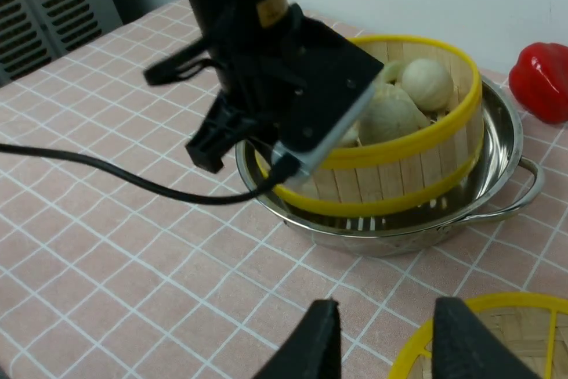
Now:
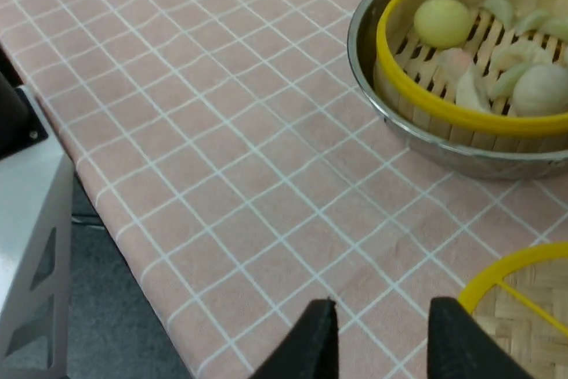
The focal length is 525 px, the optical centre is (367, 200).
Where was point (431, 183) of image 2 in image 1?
[343, 271]
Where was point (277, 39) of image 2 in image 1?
[174, 168]
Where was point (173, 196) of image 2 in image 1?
[91, 345]
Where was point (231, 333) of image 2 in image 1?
out of view
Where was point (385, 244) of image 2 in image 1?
hidden
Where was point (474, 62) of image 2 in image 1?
hidden
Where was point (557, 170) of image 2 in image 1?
[451, 234]
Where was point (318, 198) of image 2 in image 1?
[238, 312]
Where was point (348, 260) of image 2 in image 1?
hidden
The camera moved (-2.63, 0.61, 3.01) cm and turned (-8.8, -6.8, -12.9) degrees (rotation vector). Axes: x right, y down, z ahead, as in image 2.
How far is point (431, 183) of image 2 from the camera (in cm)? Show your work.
In image 1: (343, 271)
Lens distortion: small
Corrected for the turn = (343, 271) rotated by (8.8, 6.8, 12.9) degrees = (399, 190)
Disparity in x = 399 − 431 = -32 px
Pixels from centre = 399 − 367 = 32 px
Depth = (focal length × move right − pixels from centre × move ahead) / disparity = (525 × (-2.63) − 32 × 3.01) / (-32) = (-1380.75 − 96.32) / (-32) = -1477.07 / (-32) = 46.2 cm
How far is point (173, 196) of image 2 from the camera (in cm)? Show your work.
In image 1: (91, 345)
Lens distortion: small
Corrected for the turn = (91, 345) rotated by (8.8, 6.8, 12.9) degrees = (156, 203)
Disparity in x = 156 − 173 = -17 px
Pixels from centre = 156 − 367 = -211 px
Depth = (focal length × move right − pixels from centre × move ahead) / disparity = (525 × (-2.63) − (-211) × 3.01) / (-17) = (-1380.75 − (-635.11)) / (-17) = -745.64 / (-17) = 43.9 cm
